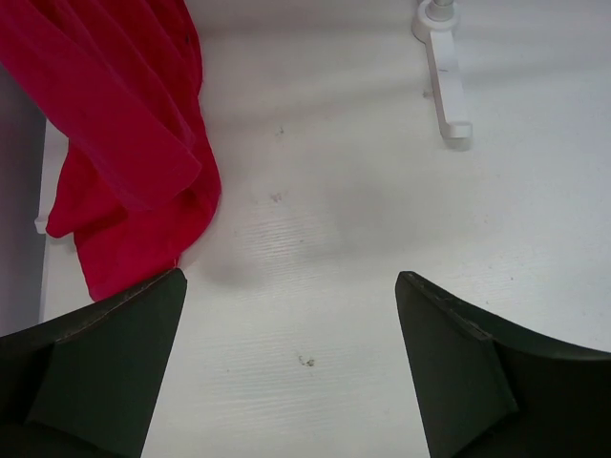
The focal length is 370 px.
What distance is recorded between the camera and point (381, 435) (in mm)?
359

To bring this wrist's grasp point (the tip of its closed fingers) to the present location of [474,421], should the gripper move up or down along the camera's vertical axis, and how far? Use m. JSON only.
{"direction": "down", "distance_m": 0.024}

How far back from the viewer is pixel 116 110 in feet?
0.717

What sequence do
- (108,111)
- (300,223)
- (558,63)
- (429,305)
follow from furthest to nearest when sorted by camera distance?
(558,63)
(300,223)
(108,111)
(429,305)

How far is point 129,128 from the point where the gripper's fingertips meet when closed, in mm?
153

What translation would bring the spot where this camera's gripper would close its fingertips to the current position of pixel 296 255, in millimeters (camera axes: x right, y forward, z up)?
(-1, 267, -6)

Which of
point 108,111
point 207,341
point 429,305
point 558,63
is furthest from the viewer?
point 558,63

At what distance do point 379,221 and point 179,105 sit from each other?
0.883 feet

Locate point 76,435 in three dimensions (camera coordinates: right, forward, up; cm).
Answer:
(-5.0, 8.1, -4.4)

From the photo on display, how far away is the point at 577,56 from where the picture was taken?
47.4cm

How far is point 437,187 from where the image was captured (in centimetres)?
43.1

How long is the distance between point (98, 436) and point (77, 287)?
392 mm

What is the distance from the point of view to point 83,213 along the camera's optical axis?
0.408 meters

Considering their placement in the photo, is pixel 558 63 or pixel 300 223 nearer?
pixel 300 223

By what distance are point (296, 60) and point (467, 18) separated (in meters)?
0.240

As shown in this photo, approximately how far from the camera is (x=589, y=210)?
413 millimetres

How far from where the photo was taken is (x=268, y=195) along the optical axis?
440 millimetres

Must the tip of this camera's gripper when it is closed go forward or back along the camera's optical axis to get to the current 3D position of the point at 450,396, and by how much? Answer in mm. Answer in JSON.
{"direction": "back", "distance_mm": 54}

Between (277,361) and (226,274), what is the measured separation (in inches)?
4.27

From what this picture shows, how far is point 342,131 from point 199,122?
17.6cm

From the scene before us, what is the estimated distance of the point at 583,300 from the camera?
1.263ft

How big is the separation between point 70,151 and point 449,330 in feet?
1.542

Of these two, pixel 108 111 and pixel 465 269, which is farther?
pixel 465 269

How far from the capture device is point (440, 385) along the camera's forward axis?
0.102 meters

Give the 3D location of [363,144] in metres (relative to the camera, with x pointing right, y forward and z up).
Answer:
(0.074, 0.453, 0.109)

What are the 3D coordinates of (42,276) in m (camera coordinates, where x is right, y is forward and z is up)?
(-0.309, 0.439, -0.049)

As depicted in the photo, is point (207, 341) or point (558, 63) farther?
point (558, 63)
